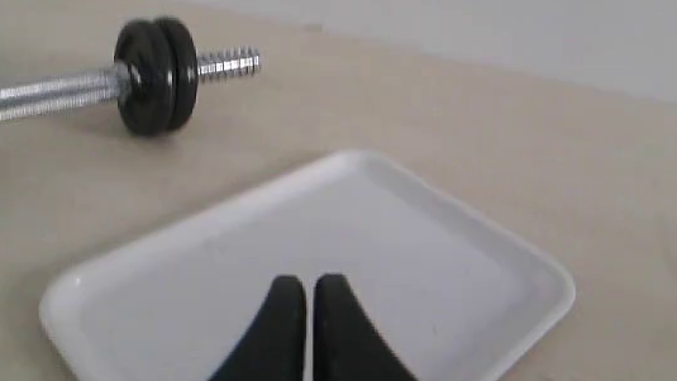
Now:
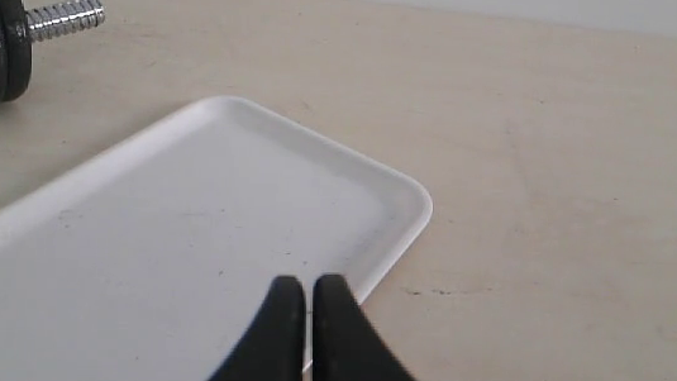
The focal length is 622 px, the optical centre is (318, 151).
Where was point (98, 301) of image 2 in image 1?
[231, 335]
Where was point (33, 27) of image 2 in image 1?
[200, 70]
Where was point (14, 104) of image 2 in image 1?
[174, 138]
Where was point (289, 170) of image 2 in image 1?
[422, 232]
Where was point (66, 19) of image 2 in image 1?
[227, 66]
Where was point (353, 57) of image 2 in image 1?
[494, 126]
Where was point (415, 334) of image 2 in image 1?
out of view
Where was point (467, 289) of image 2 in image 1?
out of view
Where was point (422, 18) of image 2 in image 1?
[568, 93]
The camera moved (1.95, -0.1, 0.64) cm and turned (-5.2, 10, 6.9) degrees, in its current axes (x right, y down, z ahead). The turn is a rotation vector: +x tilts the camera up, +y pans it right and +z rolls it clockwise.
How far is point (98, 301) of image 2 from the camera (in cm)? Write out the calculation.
Same point in image 1: (231, 335)
Lens distortion: small
Corrected for the turn = (231, 335) rotated by (5.2, -10, -6.9) degrees = (140, 296)
Disparity in x = 140 - 98 = 42 px
Pixels from centre = 140 - 318 = -178 px
Depth = (focal length * move right - pixels from centre * move ahead) / disparity = (622 * 1.95 - (-178) * 0.64) / 42 = (1212.9 - (-113.92)) / 42 = 1326.82 / 42 = 31.6 cm
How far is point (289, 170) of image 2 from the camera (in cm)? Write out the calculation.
Same point in image 1: (422, 232)
Lens distortion: small
Corrected for the turn = (422, 232) rotated by (5.2, -10, -6.9) degrees = (318, 168)
Disparity in x = 318 - 289 = 29 px
Pixels from centre = 318 - 318 = 0 px
Depth = (focal length * move right - pixels from centre * move ahead) / disparity = (622 * 1.95 - 0 * 0.64) / 29 = (1212.9 - 0) / 29 = 1212.9 / 29 = 41.8 cm
